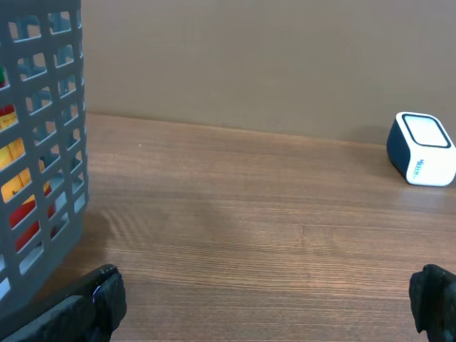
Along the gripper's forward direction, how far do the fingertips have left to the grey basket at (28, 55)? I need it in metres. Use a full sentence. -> The fingertips would come level with the grey basket at (28, 55) after a forward move of 0.133 metres.
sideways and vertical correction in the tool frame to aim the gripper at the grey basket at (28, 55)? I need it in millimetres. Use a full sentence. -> The alignment correction needed for the grey basket at (28, 55) in the gripper frame is 153 millimetres left and 53 millimetres up.
